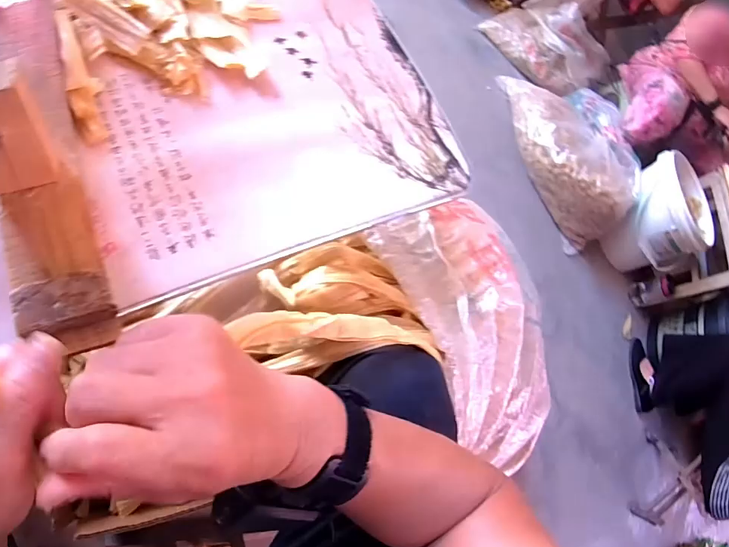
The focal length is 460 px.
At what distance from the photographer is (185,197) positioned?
0.291m

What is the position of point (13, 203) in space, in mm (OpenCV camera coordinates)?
(-206, -47, 217)

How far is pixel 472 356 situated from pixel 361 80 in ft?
0.921

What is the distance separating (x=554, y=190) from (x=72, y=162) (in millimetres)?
1234

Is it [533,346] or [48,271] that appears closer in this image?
[48,271]

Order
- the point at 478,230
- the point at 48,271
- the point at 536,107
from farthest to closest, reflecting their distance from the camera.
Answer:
the point at 536,107 → the point at 478,230 → the point at 48,271

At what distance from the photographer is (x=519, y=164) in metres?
1.280

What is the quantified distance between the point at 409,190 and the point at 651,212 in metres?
1.188

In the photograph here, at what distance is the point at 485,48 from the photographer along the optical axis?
1438 millimetres

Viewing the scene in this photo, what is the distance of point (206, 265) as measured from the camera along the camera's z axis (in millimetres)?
287

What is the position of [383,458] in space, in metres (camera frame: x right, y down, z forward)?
(0.015, 0.107, 0.258)

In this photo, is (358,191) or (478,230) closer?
(358,191)

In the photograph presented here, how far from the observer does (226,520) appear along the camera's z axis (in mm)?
235

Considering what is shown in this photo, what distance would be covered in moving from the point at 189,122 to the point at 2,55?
0.501 feet

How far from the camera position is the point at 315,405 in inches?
9.23

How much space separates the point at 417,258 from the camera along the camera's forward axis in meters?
0.484

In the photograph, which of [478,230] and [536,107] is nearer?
[478,230]

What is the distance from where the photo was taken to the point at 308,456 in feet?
0.717

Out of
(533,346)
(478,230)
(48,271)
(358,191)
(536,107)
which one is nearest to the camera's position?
(48,271)

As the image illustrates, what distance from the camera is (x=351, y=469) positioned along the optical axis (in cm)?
23.7

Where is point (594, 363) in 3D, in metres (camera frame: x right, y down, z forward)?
(0.693, 0.236, 1.224)

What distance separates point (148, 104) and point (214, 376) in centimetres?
22.9

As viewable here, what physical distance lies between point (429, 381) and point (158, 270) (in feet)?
0.772
